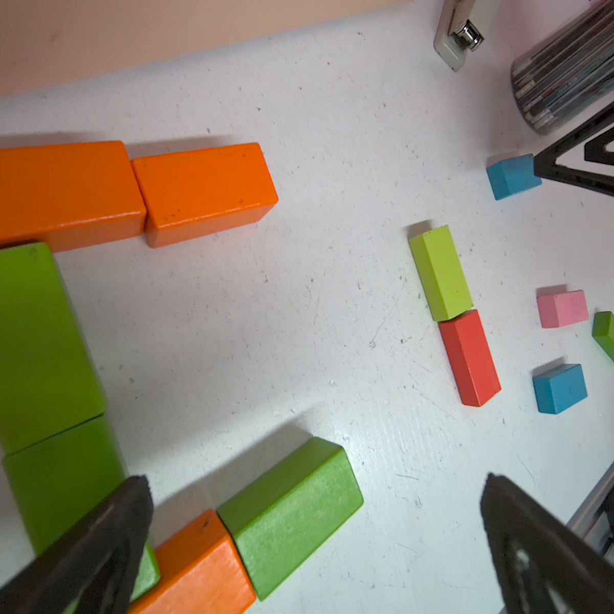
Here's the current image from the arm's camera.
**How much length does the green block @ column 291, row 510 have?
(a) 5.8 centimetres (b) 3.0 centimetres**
(a)

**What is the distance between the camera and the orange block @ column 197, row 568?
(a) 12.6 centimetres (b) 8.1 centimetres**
(a)

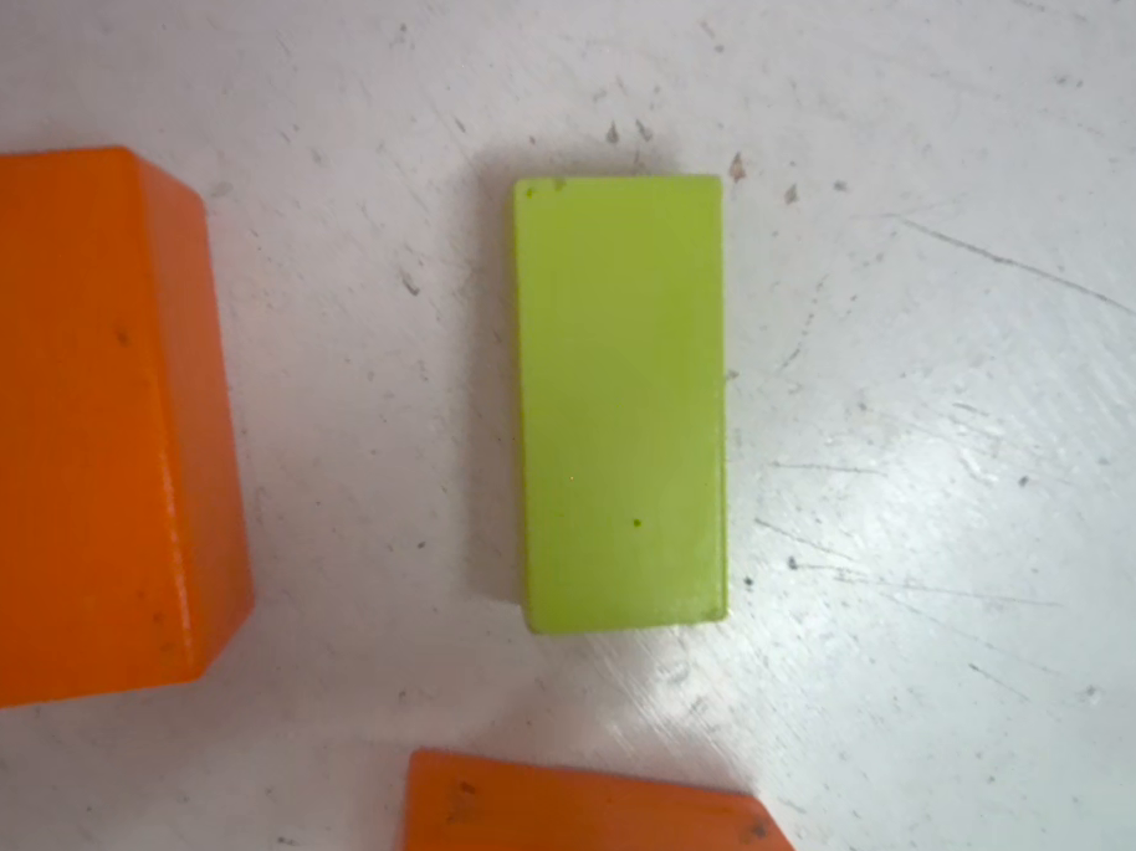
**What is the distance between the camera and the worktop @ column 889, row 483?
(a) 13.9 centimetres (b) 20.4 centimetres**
(a)

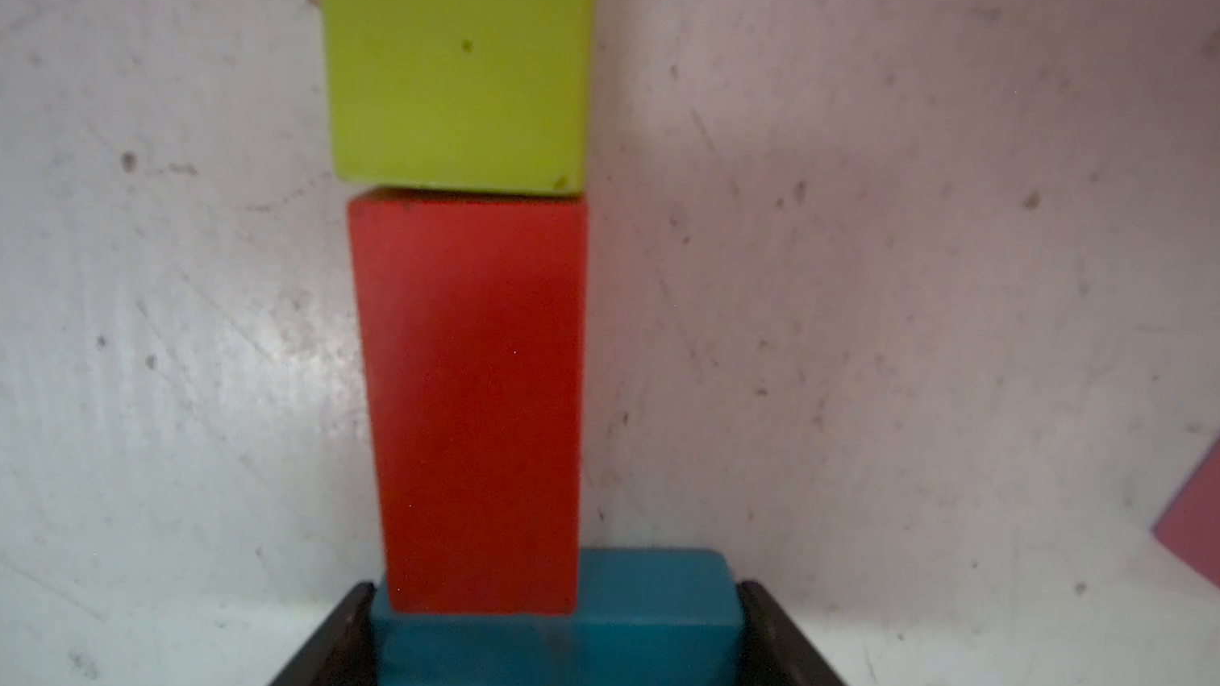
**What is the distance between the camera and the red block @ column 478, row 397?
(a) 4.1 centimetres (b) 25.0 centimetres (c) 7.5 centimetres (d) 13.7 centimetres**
(c)

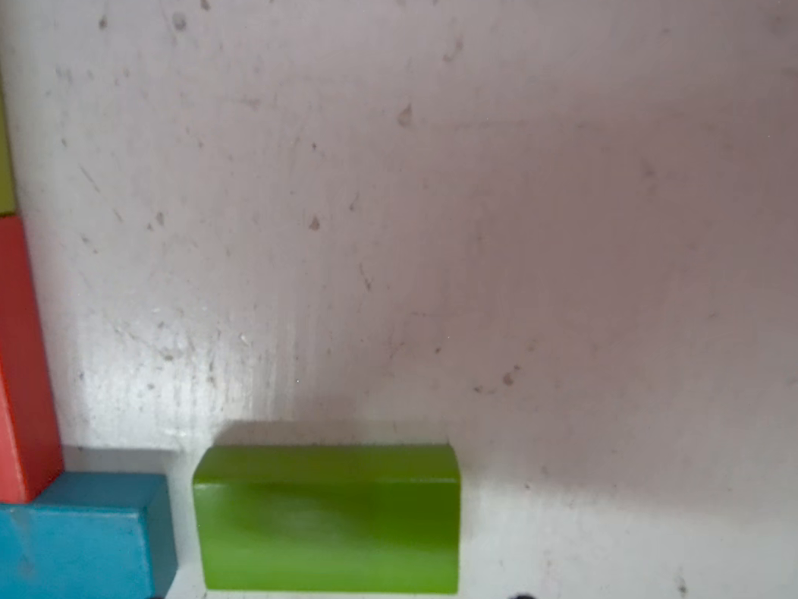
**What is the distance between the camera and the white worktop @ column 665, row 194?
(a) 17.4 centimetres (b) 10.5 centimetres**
(b)

